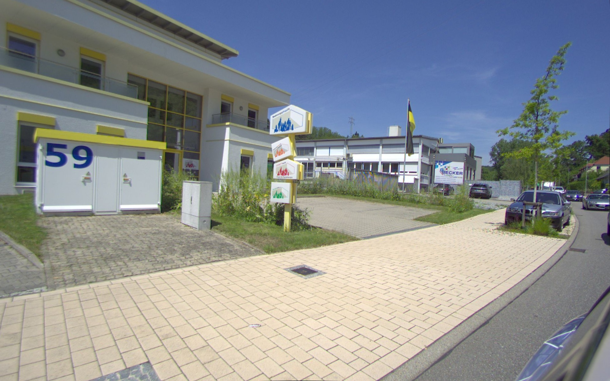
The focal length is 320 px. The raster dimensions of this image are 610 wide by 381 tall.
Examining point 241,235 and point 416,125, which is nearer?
point 241,235

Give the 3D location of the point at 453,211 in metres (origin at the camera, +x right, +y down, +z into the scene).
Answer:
(7.48, 1.17, 15.46)

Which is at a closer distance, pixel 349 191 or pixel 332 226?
pixel 332 226

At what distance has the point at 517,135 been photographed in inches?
420

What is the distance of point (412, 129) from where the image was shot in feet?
82.9

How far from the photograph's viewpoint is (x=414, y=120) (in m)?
24.7

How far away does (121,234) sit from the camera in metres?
6.62

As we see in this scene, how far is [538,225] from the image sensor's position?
10199 millimetres

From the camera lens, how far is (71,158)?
8135mm

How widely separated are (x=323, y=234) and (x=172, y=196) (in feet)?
19.1

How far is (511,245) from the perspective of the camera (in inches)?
311

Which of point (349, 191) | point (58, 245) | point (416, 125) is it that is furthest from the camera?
point (416, 125)

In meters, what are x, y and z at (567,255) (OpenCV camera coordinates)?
(6.05, 1.50, 7.16)

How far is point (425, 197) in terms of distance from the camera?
742 inches

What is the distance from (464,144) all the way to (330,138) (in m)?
17.7

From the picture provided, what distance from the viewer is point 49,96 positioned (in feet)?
38.9

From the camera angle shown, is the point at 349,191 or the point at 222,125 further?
the point at 349,191

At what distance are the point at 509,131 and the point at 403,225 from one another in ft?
16.5

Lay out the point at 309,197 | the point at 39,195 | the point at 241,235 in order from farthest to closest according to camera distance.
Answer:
the point at 309,197, the point at 39,195, the point at 241,235

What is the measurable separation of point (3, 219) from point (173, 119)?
53.3 feet

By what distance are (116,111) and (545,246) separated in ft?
52.6

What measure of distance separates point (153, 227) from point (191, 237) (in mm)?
1336

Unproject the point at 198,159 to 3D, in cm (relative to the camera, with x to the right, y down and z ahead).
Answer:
(-670, -175, 2059)
